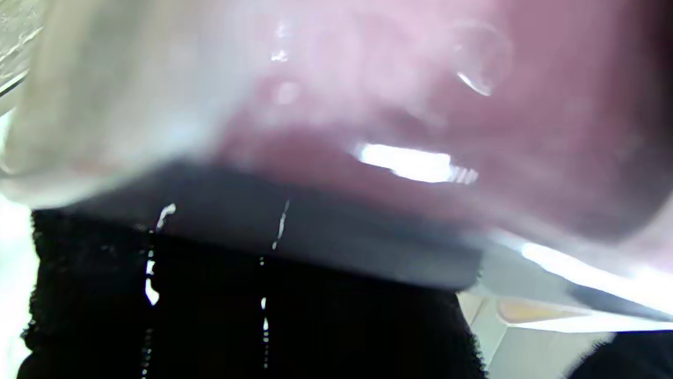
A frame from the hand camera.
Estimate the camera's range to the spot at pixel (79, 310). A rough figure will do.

7 centimetres

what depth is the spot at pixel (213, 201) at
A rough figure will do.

7 centimetres

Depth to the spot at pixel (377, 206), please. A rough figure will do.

7 centimetres

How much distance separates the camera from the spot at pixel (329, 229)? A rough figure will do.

7 centimetres

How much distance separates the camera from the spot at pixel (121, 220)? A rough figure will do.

7 centimetres

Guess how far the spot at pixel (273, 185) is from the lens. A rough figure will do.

7 centimetres

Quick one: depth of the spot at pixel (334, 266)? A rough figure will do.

7 centimetres

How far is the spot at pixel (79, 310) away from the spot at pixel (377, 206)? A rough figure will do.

4 centimetres

